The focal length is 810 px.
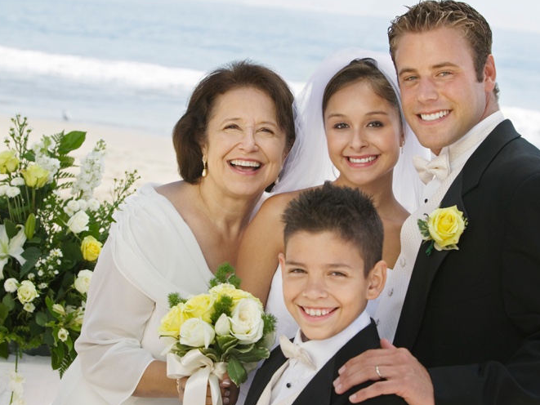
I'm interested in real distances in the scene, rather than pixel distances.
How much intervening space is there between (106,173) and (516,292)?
39.2ft

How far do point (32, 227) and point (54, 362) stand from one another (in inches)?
30.5

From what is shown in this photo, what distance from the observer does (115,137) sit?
664 inches

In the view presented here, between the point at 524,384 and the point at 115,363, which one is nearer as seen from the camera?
the point at 524,384

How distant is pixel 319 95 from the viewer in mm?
4296

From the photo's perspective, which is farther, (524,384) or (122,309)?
(122,309)

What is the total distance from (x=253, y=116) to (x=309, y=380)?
1.53 metres

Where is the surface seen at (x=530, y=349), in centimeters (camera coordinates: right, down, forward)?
(90, 51, 280)

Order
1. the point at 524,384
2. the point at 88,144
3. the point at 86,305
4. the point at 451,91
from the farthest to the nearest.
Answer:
1. the point at 88,144
2. the point at 86,305
3. the point at 451,91
4. the point at 524,384

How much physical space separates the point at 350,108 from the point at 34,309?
2.07 meters

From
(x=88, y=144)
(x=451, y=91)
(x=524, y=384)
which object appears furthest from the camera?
(x=88, y=144)

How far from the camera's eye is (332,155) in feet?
13.5

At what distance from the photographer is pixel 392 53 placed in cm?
360

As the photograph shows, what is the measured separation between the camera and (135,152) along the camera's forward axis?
1585cm

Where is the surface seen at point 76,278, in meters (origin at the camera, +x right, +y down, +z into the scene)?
(-1.10, 0.43, 4.57)

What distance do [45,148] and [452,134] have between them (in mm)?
2621

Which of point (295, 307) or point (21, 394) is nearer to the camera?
point (295, 307)

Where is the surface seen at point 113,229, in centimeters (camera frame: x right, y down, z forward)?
(-79, 14, 405)

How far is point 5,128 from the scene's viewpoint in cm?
1640

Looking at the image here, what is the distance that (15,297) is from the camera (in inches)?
178

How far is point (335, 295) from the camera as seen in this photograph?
3006 mm

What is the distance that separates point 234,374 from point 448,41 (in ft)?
5.24

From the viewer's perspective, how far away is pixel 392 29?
353cm
